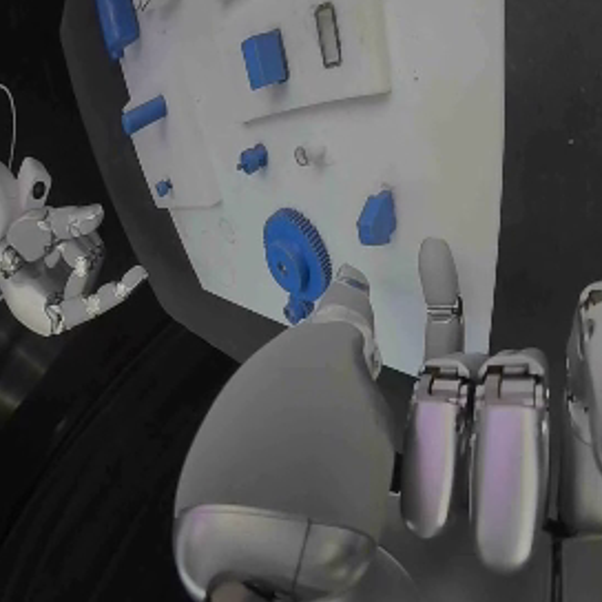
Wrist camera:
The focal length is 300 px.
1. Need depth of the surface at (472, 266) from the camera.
13.6cm
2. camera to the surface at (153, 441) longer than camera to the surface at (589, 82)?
yes
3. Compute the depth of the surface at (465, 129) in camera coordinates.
10.8cm
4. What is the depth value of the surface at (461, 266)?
14.1cm
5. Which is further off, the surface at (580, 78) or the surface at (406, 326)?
the surface at (406, 326)
